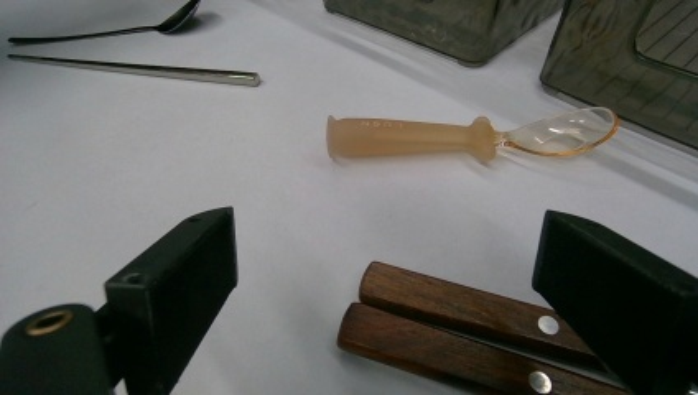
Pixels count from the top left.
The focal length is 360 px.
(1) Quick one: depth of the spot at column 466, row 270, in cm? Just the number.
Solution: 13.5
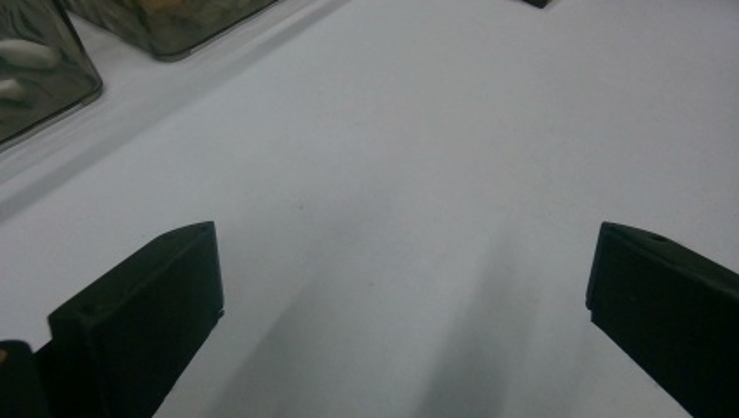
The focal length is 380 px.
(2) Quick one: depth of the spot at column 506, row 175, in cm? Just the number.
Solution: 16.4
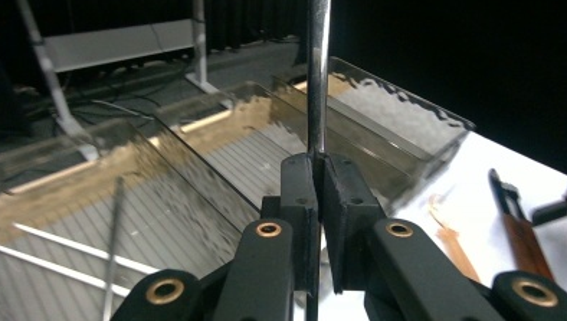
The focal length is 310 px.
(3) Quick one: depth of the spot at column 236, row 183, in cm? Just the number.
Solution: 38.9
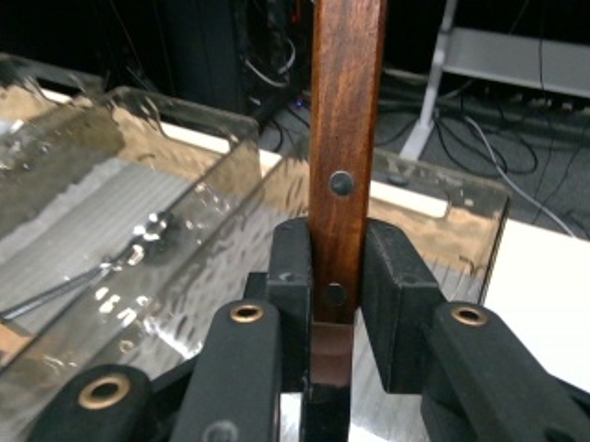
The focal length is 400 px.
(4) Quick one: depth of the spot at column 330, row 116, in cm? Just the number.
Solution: 8.3
